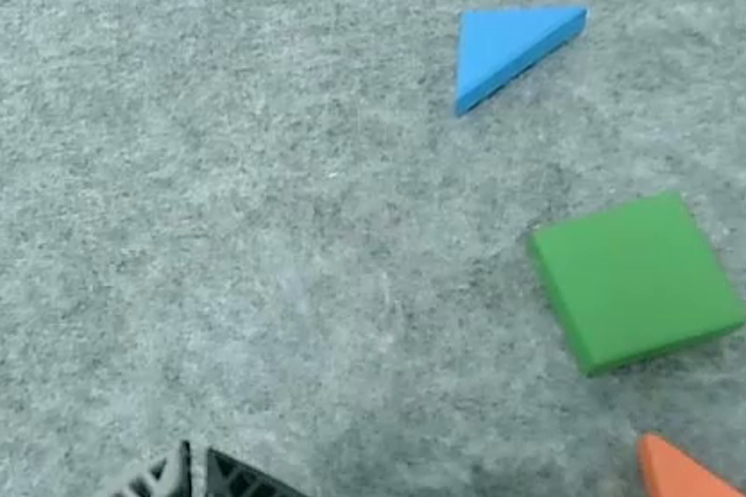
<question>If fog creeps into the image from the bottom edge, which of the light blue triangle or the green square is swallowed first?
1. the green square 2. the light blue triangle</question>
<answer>1. the green square</answer>
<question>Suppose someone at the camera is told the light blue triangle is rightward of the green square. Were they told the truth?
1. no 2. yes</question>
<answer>1. no</answer>
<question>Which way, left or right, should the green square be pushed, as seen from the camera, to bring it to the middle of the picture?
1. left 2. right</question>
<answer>1. left</answer>
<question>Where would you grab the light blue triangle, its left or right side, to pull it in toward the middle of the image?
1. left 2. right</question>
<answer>1. left</answer>
